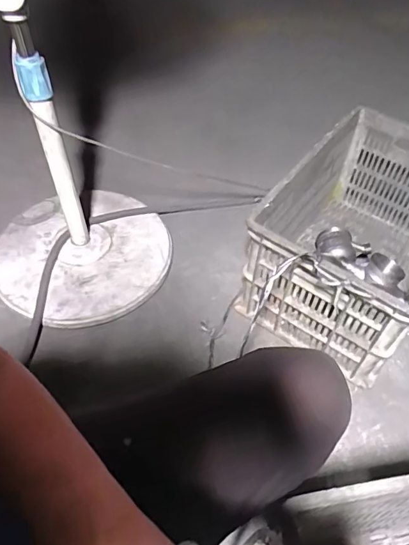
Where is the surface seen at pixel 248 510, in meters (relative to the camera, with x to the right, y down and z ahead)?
(0.037, 0.199, 0.380)

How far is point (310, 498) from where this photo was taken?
0.486 metres

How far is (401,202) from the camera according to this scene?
3.317 ft

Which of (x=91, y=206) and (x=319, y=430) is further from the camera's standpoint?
(x=91, y=206)

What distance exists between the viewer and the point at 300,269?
0.741m

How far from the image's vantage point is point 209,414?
0.383 metres

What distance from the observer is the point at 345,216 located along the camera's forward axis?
3.587 ft

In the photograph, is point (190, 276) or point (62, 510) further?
point (190, 276)

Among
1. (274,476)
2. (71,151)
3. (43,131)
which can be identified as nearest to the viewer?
(274,476)

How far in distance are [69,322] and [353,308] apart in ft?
1.754

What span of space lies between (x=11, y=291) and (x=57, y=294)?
0.093 m

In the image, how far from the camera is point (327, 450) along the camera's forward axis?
414 millimetres

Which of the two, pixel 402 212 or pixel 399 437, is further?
pixel 402 212

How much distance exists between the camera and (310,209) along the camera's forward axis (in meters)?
1.021

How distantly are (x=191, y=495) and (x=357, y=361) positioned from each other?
0.529 metres

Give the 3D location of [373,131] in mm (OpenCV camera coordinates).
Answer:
(365, -303, 961)

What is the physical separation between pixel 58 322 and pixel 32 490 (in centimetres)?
68.1

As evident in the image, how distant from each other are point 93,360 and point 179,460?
1.738ft

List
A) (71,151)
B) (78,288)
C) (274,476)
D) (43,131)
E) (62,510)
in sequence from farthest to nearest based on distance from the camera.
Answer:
(71,151)
(78,288)
(43,131)
(274,476)
(62,510)

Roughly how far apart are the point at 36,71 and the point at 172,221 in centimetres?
50.1

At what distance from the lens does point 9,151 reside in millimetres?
1275

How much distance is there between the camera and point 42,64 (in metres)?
0.646

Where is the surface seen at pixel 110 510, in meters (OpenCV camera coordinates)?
(-0.050, 0.127, 0.245)
